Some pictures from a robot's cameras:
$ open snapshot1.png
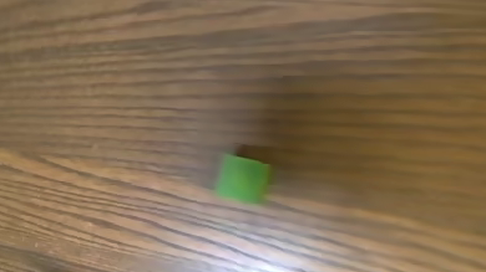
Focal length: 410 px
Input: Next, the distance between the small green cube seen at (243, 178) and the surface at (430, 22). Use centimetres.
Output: 14.6
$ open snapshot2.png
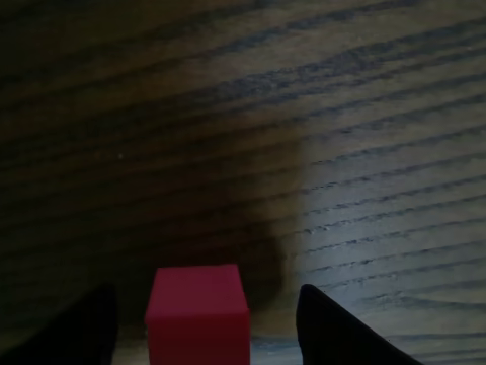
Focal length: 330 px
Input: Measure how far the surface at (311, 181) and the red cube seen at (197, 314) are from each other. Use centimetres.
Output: 5.1
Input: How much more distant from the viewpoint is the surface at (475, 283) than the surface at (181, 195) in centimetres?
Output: 2.0
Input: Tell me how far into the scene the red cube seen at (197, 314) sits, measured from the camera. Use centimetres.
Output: 7.5
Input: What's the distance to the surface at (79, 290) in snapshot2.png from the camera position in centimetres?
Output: 9.9
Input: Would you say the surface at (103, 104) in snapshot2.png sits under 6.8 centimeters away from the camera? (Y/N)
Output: N
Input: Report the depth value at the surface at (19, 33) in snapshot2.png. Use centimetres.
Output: 8.2
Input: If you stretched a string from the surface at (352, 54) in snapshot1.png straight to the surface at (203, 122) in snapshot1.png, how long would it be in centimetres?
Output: 10.4
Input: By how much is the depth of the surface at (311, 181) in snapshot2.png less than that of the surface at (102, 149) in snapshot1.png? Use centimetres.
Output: 18.5
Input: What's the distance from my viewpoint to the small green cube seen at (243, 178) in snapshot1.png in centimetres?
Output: 24.5
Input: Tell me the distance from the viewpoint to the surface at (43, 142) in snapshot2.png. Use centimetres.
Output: 8.9
